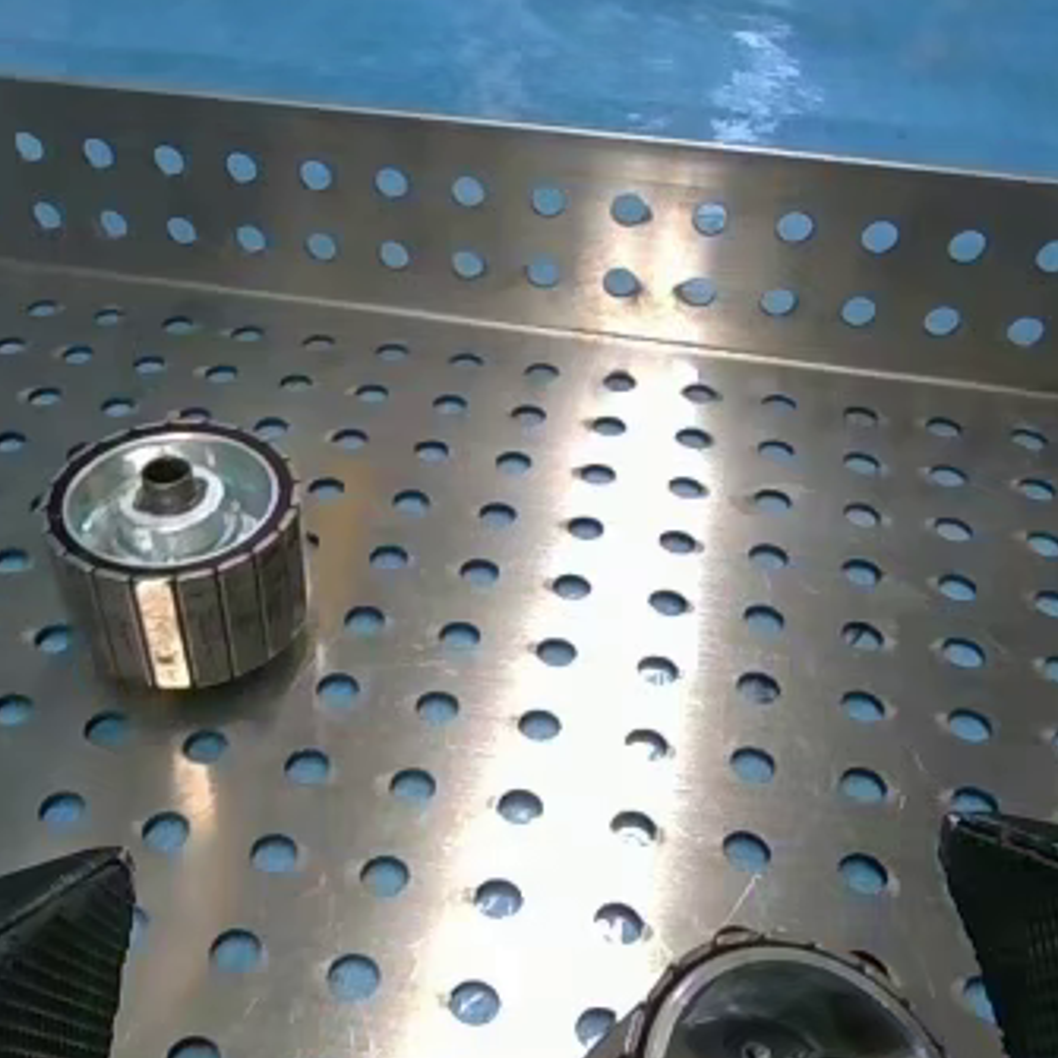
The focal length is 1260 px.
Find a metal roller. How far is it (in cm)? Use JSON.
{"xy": [172, 519], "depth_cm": 18.0}
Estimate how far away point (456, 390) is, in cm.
24.8
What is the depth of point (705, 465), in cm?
23.5
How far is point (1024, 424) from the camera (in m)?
0.243
